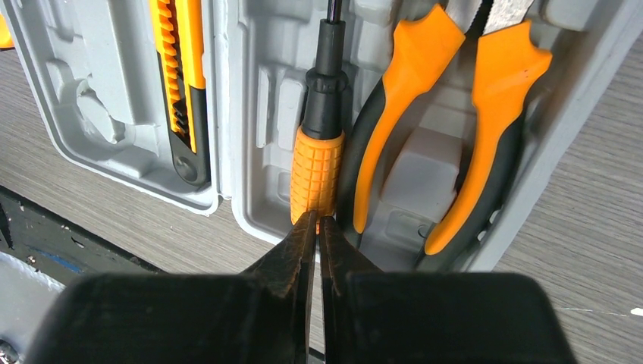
**Scanning the picture left to right like English text, which would you reach first, the pliers located at (395,99) or the orange knife located at (178,76)? Return JSON.**
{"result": "the orange knife"}

**After a 90-degree clockwise rotation of the image, is the pliers located at (395,99) positioned above or below the orange knife located at (178,76)? Return JSON.**
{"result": "below"}

